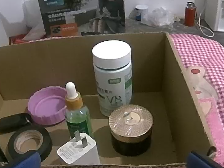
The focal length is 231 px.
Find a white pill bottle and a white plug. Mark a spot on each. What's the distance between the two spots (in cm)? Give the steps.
White pill bottle: pixel (113, 76), depth ≈ 30.3 cm
White plug: pixel (78, 152), depth ≈ 25.2 cm
Gap in the image plane ≈ 9.7 cm
Depth gap = 30.3 − 25.2 = 5.1 cm
Straight-line distance = √(gap in the image plane² + depth gap²) = √(9.7² + 5.1²) = 11.0 cm
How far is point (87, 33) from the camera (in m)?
1.214
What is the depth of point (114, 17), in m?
1.163
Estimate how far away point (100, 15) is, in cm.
115.1
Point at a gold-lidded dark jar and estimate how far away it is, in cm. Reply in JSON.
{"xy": [130, 131], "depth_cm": 27.9}
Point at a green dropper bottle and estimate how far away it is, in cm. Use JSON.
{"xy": [76, 115], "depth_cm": 28.3}
